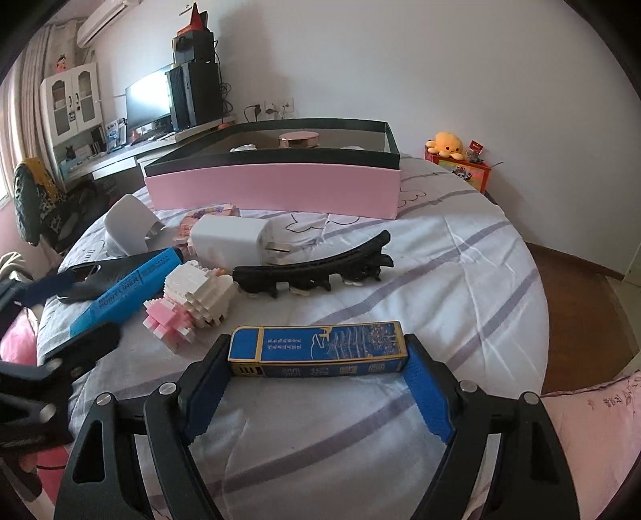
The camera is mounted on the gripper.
For this image, determine the depth of the spot at pixel (179, 284). From the viewpoint of this photo, the spot at pixel (179, 284) is 116 mm away.
How much distance separates the camera from the monitor at (148, 97)? The monitor at (148, 97) is at a depth of 990 mm.
Which is at less depth: the spot at pixel (236, 134) or the charger at (228, 240)? Between the spot at pixel (236, 134) and the charger at (228, 240), the lens is nearest to the charger at (228, 240).
Going by depth from the camera, is the striped bedsheet at (461, 280) the nearer one relative to the box at (276, 189)? Yes
Does the desk at (119, 154) appear closer to the camera than the flat carton at (316, 348) in this picture? No
